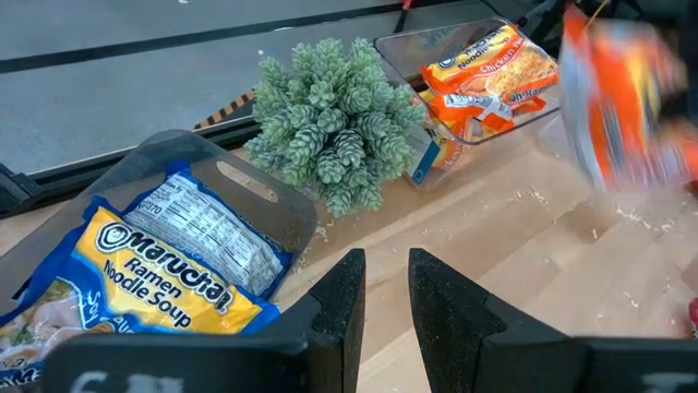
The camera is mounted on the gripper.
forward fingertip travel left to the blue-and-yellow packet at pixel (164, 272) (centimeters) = 9.6
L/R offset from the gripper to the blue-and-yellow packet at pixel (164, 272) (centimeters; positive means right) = -12.9
